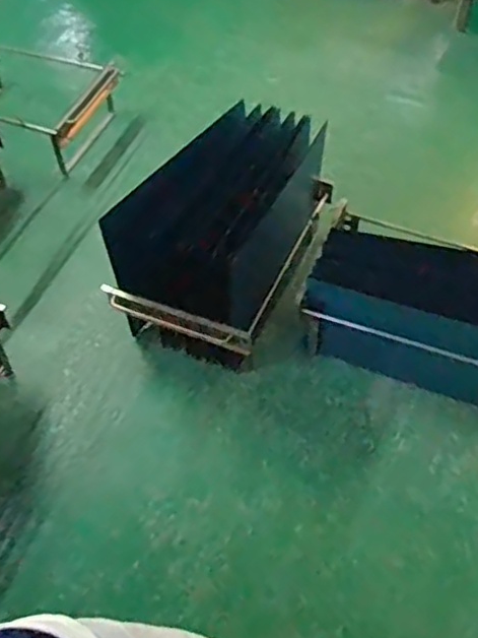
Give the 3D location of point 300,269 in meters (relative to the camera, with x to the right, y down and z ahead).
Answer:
(0.182, -0.143, 1.923)

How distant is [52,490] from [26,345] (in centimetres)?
49.3

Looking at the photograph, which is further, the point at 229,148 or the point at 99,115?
the point at 99,115

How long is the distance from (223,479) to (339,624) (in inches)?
17.80

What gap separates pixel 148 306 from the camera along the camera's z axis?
5.960 feet

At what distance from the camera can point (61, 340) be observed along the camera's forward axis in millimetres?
2061

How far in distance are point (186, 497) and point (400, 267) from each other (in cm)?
84.8

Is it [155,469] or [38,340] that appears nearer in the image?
[155,469]

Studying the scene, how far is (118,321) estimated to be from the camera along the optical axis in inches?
83.26

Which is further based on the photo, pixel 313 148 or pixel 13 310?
pixel 13 310

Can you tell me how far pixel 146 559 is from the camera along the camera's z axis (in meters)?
1.59

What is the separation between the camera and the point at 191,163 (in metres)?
1.79

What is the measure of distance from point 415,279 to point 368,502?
0.62 m

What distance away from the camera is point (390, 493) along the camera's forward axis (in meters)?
1.74

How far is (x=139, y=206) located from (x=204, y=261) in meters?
0.22

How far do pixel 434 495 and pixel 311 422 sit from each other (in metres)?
0.39

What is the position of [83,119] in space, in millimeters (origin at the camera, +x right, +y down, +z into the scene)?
(-543, -701, 2374)

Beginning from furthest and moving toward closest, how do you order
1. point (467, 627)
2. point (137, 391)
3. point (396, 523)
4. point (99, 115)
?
1. point (99, 115)
2. point (137, 391)
3. point (396, 523)
4. point (467, 627)

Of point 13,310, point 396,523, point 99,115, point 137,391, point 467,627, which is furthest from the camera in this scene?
point 99,115

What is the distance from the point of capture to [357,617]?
1.52 m

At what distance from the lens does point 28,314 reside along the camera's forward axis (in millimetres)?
2105

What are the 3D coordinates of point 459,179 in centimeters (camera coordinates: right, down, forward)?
(88.8, -56.1, 261.4)

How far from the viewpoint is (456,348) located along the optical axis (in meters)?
1.78
